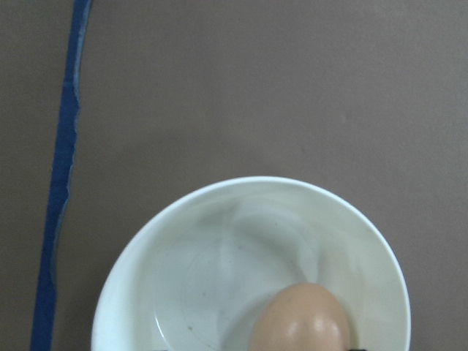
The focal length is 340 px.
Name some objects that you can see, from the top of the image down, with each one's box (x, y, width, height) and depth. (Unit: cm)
blue tape strip: [30, 0, 61, 351]; 16.7 cm
white bowl: [91, 177, 319, 174]; 16.8 cm
brown egg: [249, 283, 101, 68]; 15.2 cm

